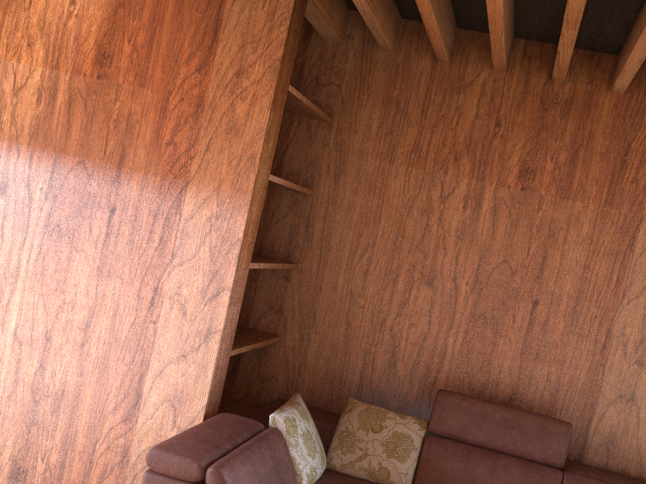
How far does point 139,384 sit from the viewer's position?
10.0 feet

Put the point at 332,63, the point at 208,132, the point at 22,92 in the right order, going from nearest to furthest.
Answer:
1. the point at 208,132
2. the point at 22,92
3. the point at 332,63

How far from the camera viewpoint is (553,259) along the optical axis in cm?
346

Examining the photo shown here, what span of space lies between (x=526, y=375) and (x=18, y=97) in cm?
259

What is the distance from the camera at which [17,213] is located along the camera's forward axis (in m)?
3.23

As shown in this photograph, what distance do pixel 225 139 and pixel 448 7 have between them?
115 centimetres

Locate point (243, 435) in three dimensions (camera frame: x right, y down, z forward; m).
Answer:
(-0.29, 0.72, 2.75)

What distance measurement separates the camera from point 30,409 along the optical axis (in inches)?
125

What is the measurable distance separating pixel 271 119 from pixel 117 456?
1.52 metres

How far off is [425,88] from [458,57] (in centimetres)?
21

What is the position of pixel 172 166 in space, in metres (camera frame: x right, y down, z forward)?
(-0.61, -0.30, 3.06)

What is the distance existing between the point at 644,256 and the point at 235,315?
74.8 inches

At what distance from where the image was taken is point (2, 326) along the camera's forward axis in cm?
323

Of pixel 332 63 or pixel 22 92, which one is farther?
pixel 332 63

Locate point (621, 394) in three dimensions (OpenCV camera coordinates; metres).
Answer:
(1.40, 0.72, 3.36)

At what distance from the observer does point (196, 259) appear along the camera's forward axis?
3016 millimetres

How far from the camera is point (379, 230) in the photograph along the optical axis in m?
3.68

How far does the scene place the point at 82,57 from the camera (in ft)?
10.4

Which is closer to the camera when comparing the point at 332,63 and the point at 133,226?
the point at 133,226

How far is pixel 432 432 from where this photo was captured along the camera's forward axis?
11.0 ft

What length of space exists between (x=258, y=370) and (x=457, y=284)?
1.11 metres

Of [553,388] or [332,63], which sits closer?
[553,388]

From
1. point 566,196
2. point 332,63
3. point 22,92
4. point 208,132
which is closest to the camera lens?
point 208,132
